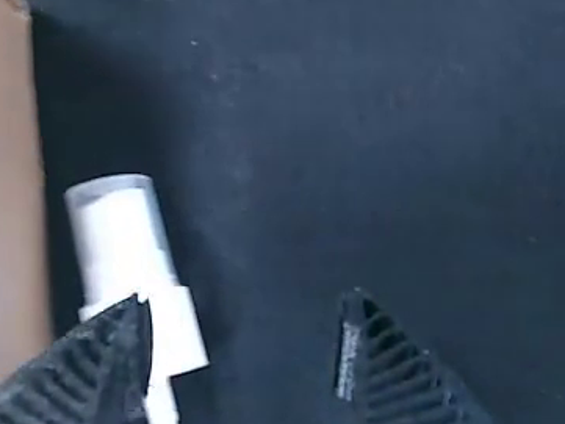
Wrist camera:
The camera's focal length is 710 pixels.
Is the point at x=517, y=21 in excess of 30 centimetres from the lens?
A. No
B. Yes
A
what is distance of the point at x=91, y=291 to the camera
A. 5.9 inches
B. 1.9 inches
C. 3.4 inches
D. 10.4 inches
A
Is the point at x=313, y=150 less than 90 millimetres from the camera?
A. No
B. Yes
A
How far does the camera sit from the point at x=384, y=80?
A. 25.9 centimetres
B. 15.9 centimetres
B
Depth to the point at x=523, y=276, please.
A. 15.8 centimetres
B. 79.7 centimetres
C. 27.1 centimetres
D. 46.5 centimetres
A
